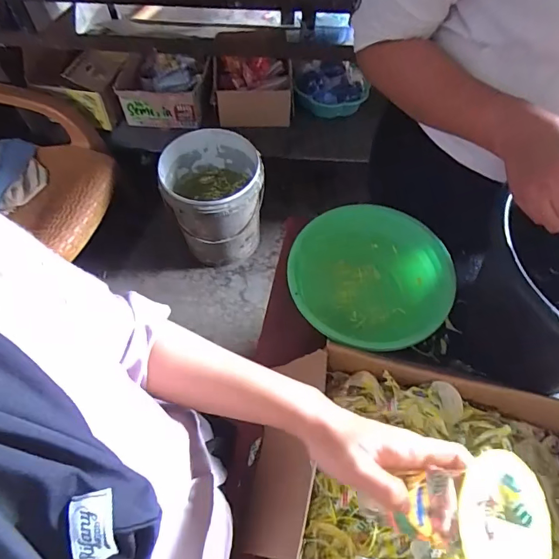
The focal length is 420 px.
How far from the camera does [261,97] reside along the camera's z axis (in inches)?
50.70

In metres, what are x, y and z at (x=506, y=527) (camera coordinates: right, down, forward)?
(0.136, 0.149, 0.252)

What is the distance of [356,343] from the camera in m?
0.550

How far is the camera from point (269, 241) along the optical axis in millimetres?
1535

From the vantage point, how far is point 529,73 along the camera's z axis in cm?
45.9

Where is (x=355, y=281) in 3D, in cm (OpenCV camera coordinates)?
(12.1, 0.4, 67.0)

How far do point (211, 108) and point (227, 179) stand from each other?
0.744ft

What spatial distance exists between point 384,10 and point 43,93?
1.161 meters

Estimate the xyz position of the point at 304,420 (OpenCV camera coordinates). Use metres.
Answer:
(0.019, 0.108, 0.323)

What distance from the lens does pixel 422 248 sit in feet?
2.129

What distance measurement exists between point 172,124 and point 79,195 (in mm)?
363

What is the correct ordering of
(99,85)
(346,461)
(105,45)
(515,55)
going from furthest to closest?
(99,85) > (105,45) > (515,55) > (346,461)

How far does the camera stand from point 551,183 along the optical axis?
1.350 ft

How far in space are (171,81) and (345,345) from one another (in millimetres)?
1192

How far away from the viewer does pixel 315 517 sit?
1.513 feet

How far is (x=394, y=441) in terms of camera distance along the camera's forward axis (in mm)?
301

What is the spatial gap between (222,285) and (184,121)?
1.781 feet

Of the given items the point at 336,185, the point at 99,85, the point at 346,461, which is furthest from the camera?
the point at 336,185

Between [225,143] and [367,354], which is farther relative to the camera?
[225,143]

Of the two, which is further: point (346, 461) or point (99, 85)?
point (99, 85)

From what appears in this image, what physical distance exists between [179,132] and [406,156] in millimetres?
731

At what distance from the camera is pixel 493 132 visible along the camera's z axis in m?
0.460

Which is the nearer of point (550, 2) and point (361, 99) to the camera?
point (550, 2)
